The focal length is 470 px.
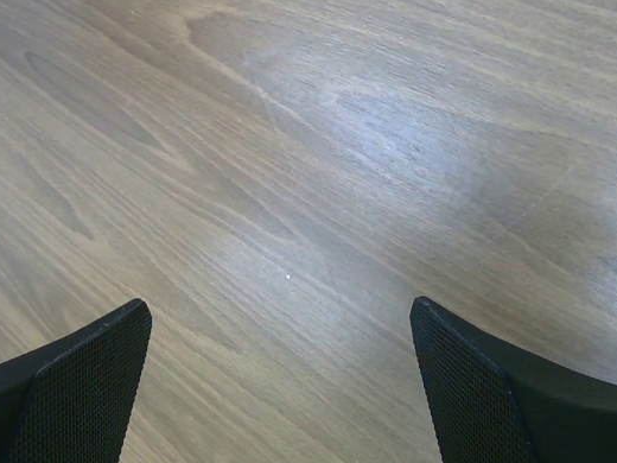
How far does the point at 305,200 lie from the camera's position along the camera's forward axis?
0.773ft

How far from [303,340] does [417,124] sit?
0.390 feet

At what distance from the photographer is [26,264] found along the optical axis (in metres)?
0.345

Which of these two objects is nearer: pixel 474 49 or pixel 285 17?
pixel 474 49

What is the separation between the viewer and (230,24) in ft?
0.834

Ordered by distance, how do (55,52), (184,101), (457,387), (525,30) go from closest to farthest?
(457,387)
(525,30)
(184,101)
(55,52)

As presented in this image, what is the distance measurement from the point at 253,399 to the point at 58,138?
22.6 centimetres

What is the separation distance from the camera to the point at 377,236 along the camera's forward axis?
0.219m

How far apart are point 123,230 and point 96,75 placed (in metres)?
0.105

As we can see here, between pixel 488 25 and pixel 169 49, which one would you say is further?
pixel 169 49

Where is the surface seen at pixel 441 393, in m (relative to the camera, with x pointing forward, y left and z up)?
(0.118, -0.034, -0.041)

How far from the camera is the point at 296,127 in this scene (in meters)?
0.237

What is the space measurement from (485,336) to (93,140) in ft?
0.932

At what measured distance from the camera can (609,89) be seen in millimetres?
176

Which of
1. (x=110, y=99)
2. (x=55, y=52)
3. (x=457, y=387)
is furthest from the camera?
(x=55, y=52)

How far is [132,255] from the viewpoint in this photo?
29.3 centimetres

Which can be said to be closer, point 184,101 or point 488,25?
point 488,25

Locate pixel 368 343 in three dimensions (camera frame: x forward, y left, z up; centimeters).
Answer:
(22.2, -2.8, -5.4)

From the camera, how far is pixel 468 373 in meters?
0.100

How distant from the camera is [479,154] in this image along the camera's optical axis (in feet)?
0.649

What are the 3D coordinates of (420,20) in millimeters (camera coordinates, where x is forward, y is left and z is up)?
(208, -49, 92)

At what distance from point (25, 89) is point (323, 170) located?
255 mm
